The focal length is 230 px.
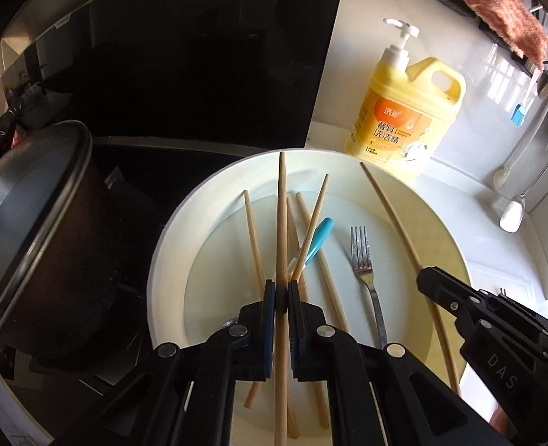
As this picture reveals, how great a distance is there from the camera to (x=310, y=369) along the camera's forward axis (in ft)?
0.204

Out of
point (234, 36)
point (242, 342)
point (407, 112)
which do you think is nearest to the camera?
point (242, 342)

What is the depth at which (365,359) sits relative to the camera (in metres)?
0.065

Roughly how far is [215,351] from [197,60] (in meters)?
0.309

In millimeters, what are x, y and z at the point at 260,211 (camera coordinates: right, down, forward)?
(-14, -13, 245)

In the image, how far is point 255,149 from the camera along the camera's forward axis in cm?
33.2

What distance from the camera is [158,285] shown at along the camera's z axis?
0.450ft

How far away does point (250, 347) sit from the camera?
7.3 cm

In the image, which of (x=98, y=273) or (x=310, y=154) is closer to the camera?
(x=98, y=273)

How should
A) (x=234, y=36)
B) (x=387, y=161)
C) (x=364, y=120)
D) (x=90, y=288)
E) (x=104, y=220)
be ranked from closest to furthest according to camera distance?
1. (x=90, y=288)
2. (x=104, y=220)
3. (x=234, y=36)
4. (x=364, y=120)
5. (x=387, y=161)

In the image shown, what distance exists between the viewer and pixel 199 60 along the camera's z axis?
0.743 feet

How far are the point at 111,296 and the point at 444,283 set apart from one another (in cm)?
23.1

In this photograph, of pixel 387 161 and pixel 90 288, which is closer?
pixel 90 288

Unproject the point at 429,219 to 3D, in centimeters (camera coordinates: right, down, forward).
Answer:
(17.2, -0.5, 21.1)

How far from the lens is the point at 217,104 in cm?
27.9

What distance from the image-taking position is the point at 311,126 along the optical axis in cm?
36.0

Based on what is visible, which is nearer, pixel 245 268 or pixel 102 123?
pixel 245 268

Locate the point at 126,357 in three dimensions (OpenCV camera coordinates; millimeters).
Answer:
(-120, 106, 131)

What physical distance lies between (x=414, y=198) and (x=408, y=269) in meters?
0.081

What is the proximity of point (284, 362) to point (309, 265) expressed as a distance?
0.389 feet

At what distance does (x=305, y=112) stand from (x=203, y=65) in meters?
0.150

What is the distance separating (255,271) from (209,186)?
86 millimetres

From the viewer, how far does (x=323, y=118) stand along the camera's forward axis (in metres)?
0.354
